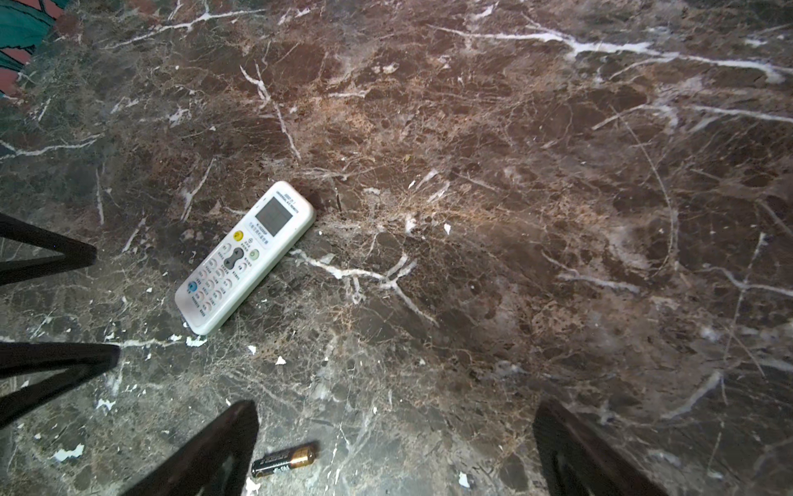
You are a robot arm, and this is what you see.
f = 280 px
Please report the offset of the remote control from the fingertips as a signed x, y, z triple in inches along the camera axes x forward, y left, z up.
(5.5, 3.9, 3.0)
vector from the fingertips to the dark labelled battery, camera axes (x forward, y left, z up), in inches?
(3.7, 2.7, -3.0)
